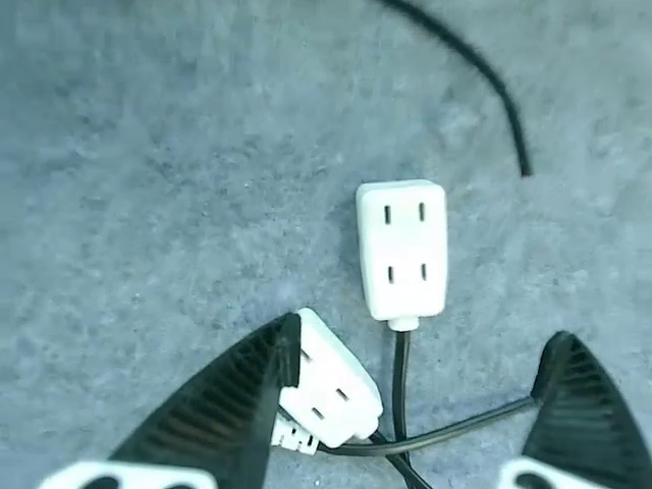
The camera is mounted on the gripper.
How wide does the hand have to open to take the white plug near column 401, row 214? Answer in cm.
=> 3.0
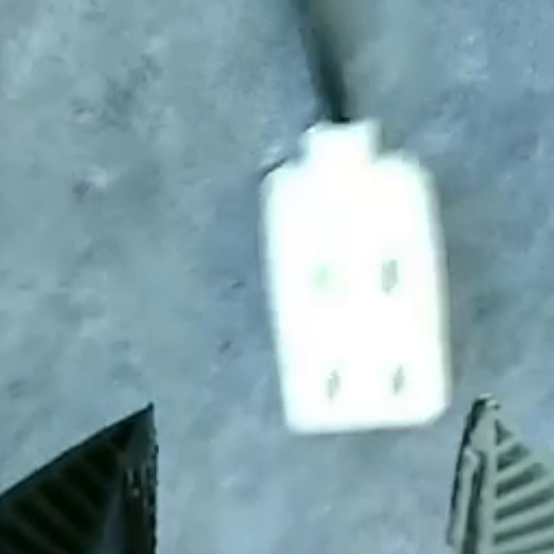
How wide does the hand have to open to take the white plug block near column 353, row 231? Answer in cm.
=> 3.2
